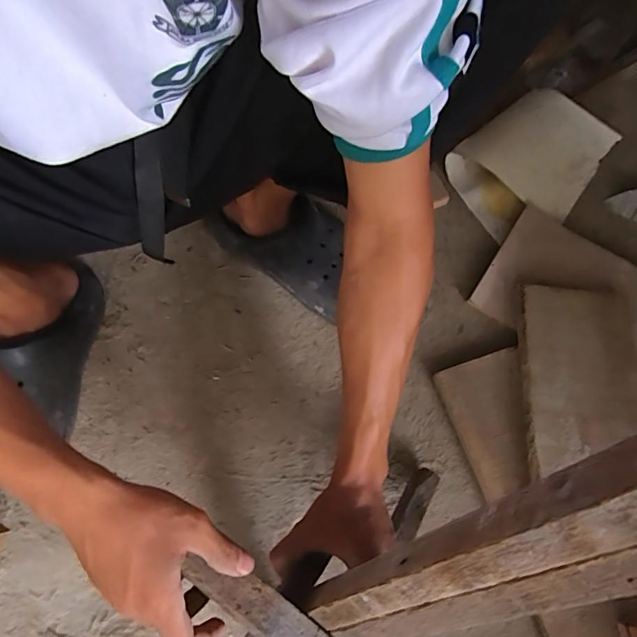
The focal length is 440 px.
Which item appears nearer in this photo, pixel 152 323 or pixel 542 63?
pixel 152 323

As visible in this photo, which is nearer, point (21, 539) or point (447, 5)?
point (447, 5)

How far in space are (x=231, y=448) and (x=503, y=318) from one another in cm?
38.8

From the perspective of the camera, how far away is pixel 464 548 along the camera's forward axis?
0.218 metres

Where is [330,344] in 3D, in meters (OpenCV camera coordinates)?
(0.016, 0.036, 0.585)

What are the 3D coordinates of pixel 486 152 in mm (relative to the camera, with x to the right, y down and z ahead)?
(239, -233, 639)

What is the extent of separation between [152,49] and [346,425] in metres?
0.314

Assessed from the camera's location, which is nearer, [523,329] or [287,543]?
[287,543]

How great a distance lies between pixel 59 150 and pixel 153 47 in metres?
0.103

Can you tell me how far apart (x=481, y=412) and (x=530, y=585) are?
35.6cm

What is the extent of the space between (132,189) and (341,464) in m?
0.322

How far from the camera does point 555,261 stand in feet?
1.962

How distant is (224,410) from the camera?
55.2cm

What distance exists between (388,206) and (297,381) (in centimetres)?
29.7

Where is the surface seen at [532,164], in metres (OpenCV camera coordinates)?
(0.294, -0.210, 0.619)

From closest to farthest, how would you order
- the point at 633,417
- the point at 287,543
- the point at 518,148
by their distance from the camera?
the point at 287,543, the point at 633,417, the point at 518,148

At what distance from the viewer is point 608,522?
0.165m

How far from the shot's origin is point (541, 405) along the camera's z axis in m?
0.524

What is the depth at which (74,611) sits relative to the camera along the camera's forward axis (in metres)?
0.472

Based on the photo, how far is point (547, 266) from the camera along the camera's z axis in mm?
594

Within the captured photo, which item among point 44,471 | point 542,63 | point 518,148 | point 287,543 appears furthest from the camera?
point 542,63

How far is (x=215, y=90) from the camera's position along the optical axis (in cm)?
35.8

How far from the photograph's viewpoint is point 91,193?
16.13 inches
